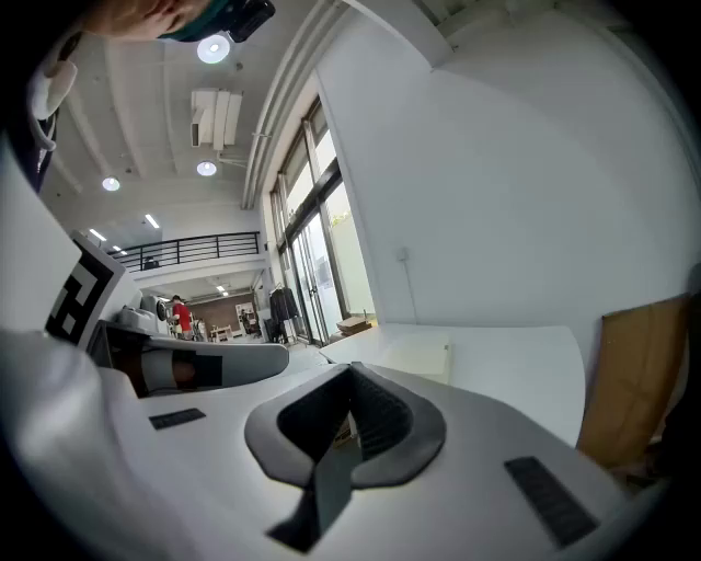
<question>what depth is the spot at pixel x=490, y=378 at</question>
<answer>34.6 centimetres</answer>
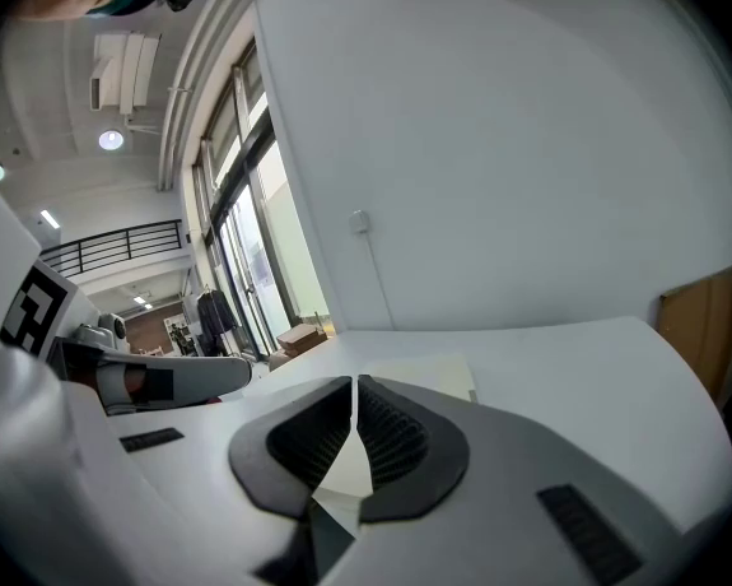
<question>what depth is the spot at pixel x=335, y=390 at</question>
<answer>9.5 centimetres</answer>
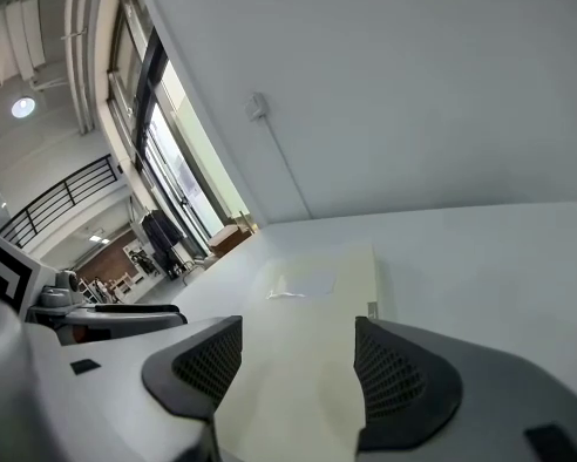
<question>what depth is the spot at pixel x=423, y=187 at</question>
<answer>43.9 centimetres</answer>
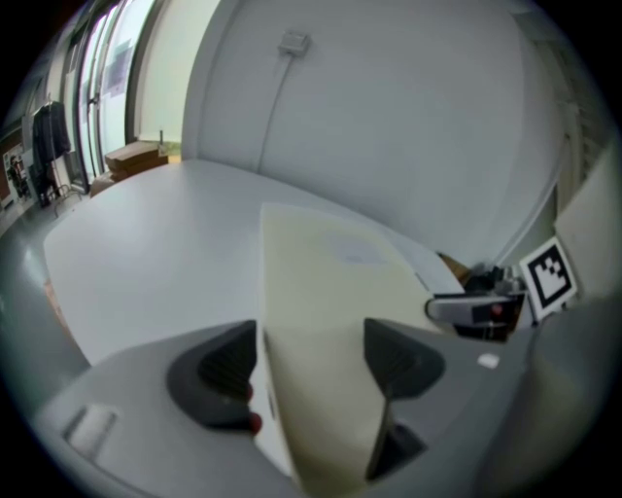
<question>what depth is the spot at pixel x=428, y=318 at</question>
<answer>14.3 centimetres</answer>
